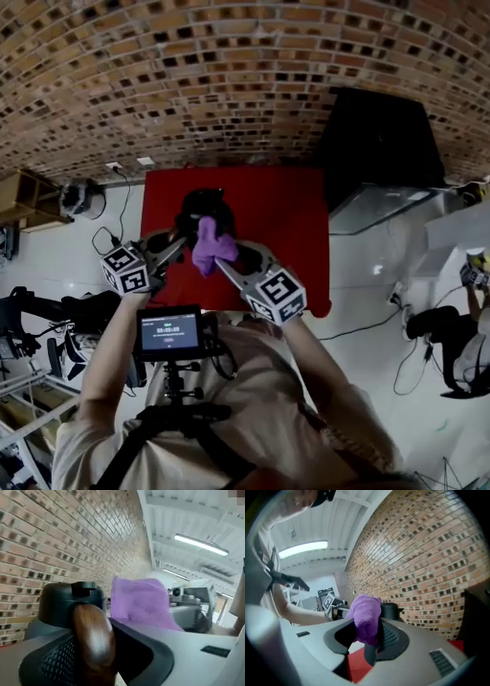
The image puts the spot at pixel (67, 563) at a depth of seventy-seven centimetres.
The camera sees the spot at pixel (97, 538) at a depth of ninety-seven centimetres.
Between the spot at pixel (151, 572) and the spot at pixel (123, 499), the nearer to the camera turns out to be the spot at pixel (123, 499).
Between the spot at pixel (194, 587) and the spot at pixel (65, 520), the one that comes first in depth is the spot at pixel (194, 587).
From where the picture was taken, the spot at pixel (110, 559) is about one hundred forty centimetres away.
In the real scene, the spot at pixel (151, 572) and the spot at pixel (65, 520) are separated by five hundred eighty-one centimetres, point to point.
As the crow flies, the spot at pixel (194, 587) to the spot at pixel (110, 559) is one hundred twenty-six centimetres.
